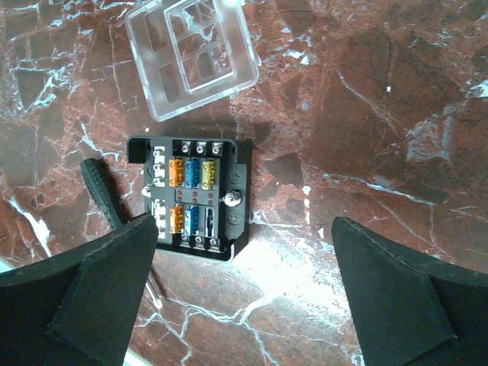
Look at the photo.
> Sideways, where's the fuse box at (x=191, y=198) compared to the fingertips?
34 millimeters left, roughly.
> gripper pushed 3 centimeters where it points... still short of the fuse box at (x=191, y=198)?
yep
